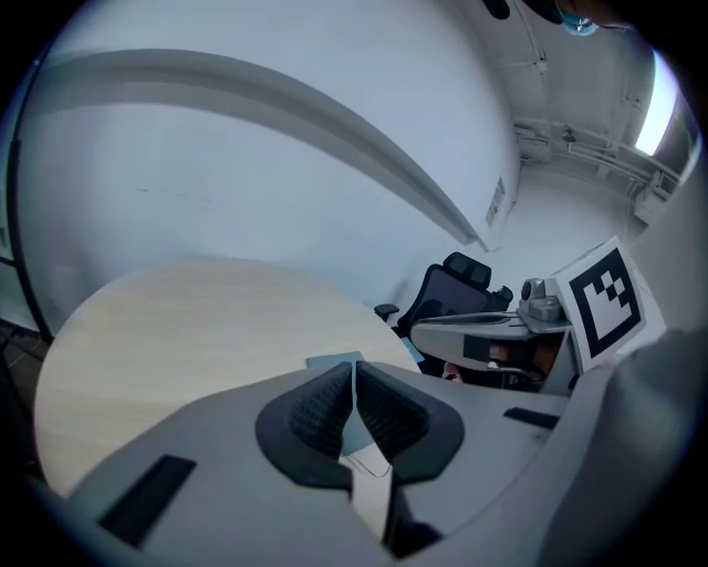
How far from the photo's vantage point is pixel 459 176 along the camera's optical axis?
0.983 m

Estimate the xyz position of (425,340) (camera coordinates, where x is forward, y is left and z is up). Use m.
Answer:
(0.142, -0.066, -0.054)

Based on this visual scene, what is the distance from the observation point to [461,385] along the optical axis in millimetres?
61

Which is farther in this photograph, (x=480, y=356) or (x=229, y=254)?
(x=229, y=254)

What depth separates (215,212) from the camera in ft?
1.774

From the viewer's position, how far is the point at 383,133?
1.949 ft

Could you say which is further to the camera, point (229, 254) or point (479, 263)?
point (479, 263)

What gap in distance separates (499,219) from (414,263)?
1.658 meters

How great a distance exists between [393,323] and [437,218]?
1050 millimetres

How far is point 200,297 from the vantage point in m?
0.391

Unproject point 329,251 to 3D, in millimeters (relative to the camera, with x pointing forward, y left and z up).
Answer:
(929, 138, 170)

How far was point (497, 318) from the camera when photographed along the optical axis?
141 mm

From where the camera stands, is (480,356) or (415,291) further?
(415,291)

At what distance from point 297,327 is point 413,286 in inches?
52.90

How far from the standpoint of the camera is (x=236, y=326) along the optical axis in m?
0.372

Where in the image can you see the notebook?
(333, 361)

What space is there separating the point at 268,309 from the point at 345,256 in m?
0.611

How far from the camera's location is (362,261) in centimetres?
109.1
